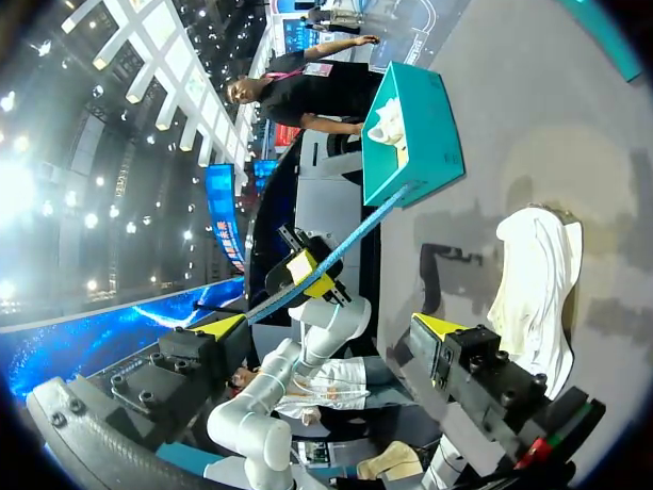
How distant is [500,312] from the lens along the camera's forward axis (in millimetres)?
197

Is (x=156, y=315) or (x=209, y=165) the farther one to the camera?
(x=209, y=165)

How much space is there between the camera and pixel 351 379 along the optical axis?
123.1cm

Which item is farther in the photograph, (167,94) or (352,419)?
(167,94)

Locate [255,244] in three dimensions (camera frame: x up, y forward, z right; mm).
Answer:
(5, 2673, -873)

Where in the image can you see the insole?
[308,281]

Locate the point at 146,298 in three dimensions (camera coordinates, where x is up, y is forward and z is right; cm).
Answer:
(-131.5, 399.5, -427.1)

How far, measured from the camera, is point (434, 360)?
0.264 feet

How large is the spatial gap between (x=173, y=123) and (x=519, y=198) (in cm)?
654.1

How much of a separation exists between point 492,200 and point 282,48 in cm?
773.6

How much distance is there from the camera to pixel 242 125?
6.066m

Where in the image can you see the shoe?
(533,292)

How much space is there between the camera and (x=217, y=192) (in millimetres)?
5708

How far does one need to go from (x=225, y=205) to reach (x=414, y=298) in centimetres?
609.3

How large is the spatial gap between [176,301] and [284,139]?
5345mm

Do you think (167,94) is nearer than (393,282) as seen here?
No

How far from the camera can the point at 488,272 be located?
0.331m

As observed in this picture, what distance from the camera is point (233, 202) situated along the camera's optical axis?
5743 mm

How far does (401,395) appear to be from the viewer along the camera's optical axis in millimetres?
1186
